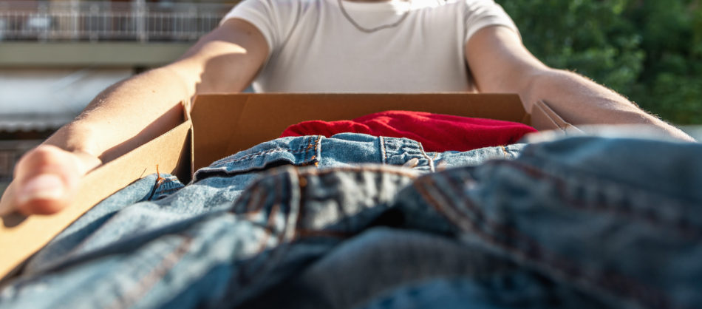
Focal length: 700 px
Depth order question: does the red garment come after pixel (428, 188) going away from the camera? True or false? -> true
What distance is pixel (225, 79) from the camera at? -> approximately 105.6 cm
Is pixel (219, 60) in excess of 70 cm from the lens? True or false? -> true
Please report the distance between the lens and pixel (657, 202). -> approximately 41.1 cm
